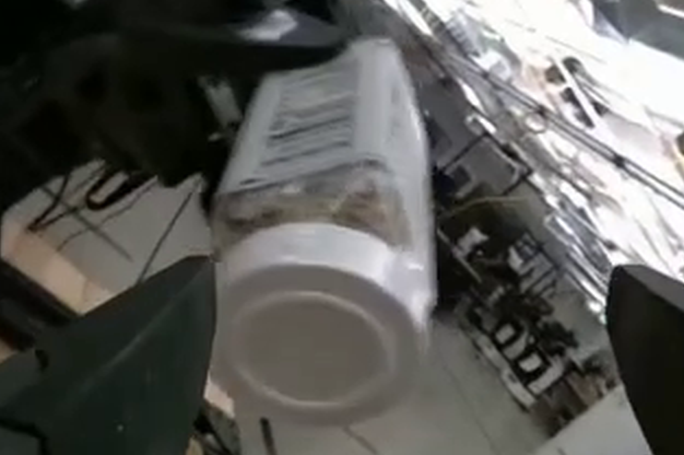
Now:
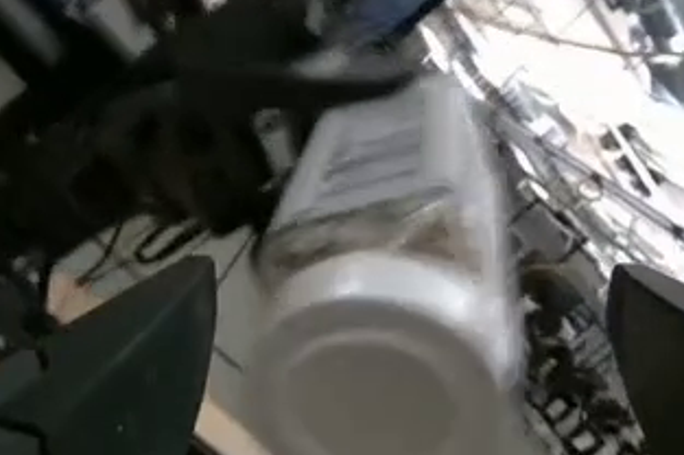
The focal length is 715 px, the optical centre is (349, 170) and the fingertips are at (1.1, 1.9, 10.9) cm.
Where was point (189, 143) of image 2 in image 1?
[136, 99]
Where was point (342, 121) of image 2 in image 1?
[281, 88]
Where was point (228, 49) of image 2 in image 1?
[170, 8]
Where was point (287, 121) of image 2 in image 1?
[230, 80]
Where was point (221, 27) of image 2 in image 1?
out of view
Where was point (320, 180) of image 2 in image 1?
[263, 146]
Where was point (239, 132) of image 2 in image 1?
[185, 84]
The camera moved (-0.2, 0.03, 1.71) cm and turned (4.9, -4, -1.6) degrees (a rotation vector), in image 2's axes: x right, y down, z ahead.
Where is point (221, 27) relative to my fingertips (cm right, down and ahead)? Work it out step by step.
Same point in image 1: out of view, so can't triangulate
Depth by eye ≈ 22.9 cm
Right of the camera = (x - centre x) * depth / focal length = (221 - 349) * 22.9 / 715 = -4.1 cm
Down from the camera = (y - centre y) * depth / focal length = (27 - 170) * 22.9 / 715 = -4.6 cm
From the fingertips = (right, down, depth) - fingertips = (-4.1, -4.6, 22.9) - (1.1, 1.9, 10.9) = (-5.2, -6.5, 12.0) cm
Between the fingers? no
